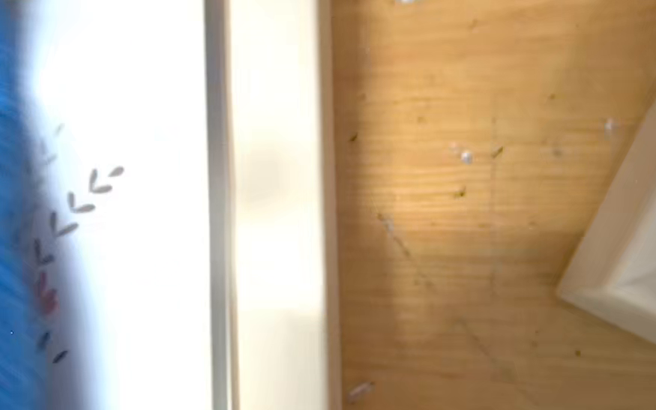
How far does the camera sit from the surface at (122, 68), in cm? 10.3 centimetres
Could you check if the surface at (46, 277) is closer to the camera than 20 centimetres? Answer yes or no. yes
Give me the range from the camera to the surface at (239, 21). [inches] 3.6 inches
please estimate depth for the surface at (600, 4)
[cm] 10.7 centimetres
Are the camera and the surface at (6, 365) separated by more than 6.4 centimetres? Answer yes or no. yes
